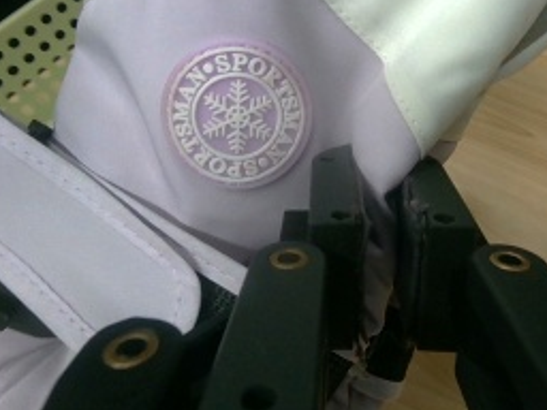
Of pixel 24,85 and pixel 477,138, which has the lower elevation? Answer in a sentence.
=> It's pixel 477,138.
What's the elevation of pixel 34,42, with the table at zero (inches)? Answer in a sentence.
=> Its height is 1.9in.
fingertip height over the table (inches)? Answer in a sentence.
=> The tips are 5.8in up.
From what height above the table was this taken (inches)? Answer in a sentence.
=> The camera is at 9.5in.
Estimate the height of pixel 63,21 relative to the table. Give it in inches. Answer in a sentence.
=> It's 1.9in up.
